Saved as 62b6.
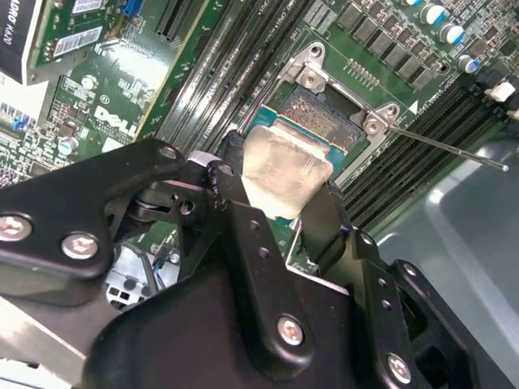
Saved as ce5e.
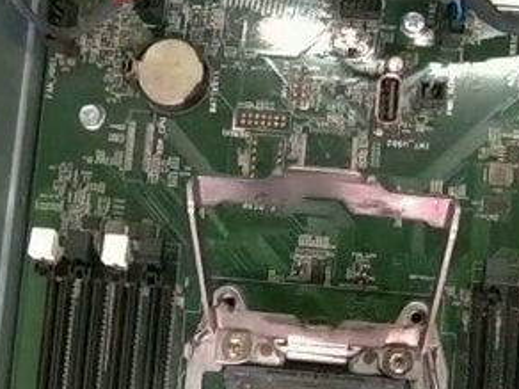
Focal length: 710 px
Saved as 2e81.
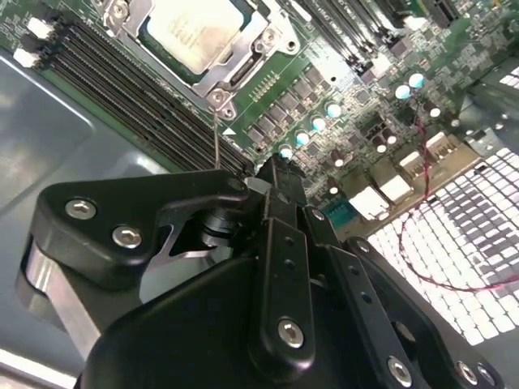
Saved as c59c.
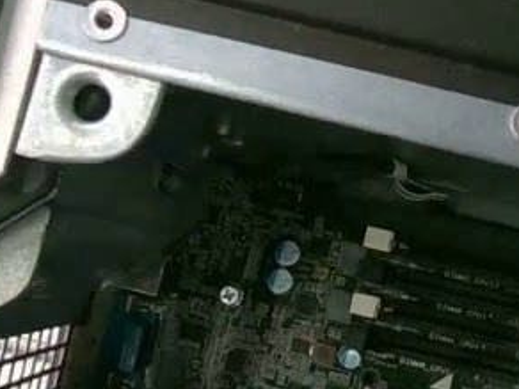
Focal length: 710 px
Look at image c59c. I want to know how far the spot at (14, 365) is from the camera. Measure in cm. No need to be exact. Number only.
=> 17
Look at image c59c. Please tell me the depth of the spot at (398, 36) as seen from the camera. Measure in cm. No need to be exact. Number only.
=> 8
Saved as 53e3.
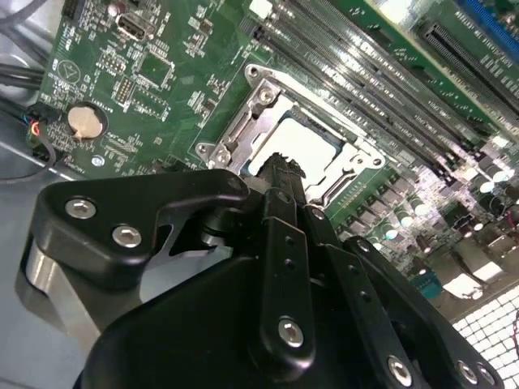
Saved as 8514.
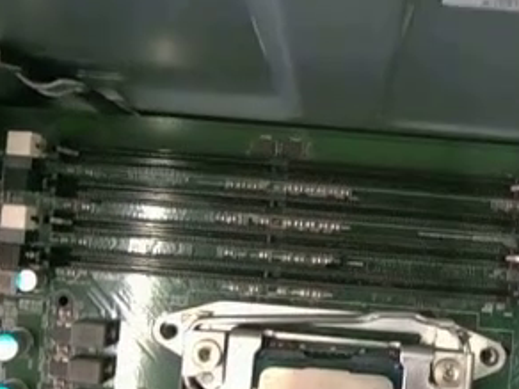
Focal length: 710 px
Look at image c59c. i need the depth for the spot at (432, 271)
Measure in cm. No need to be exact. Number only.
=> 22
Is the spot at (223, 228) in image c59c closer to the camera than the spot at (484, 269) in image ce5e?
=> no
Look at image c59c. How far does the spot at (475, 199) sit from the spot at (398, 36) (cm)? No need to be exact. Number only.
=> 14
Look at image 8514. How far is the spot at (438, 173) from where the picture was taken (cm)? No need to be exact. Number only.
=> 20
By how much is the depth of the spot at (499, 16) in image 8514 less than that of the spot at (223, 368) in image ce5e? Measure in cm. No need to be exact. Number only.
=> 9
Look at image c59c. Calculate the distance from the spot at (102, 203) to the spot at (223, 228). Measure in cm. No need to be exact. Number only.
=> 11
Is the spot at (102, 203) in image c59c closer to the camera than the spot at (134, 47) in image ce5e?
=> yes
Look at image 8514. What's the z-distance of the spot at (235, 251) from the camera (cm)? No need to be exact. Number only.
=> 21
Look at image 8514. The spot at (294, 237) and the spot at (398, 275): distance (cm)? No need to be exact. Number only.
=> 3
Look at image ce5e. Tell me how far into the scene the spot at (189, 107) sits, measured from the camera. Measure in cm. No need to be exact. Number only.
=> 22
